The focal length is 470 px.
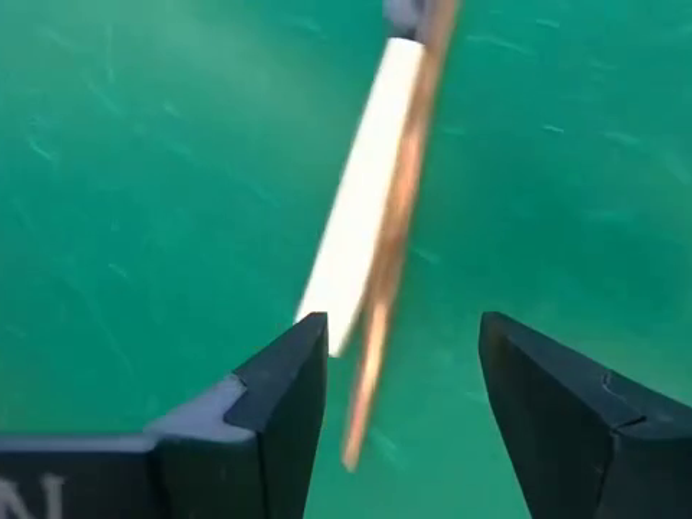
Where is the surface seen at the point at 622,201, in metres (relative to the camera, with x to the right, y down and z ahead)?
(0.087, -0.018, 0.142)

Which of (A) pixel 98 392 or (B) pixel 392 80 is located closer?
(B) pixel 392 80

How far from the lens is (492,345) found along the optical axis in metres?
0.097

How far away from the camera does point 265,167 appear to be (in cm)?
18.7

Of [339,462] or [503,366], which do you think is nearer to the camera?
[503,366]

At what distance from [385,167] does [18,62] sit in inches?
7.67

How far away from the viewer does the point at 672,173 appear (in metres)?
0.136

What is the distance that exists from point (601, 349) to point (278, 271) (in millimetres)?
121

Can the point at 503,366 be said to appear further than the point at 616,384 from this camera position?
Yes

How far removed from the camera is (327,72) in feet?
0.569

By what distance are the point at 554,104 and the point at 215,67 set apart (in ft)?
0.426

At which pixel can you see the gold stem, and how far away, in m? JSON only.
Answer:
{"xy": [395, 229], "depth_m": 0.168}

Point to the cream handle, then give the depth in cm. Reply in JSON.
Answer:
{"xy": [362, 195], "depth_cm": 16.4}

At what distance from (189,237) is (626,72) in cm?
17.3

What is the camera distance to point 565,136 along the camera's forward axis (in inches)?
5.74

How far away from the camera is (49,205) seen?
23.4cm

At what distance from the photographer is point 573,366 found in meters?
0.075

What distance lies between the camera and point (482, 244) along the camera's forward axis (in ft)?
0.523

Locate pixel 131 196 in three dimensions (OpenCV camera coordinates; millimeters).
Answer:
(-95, -28, 214)
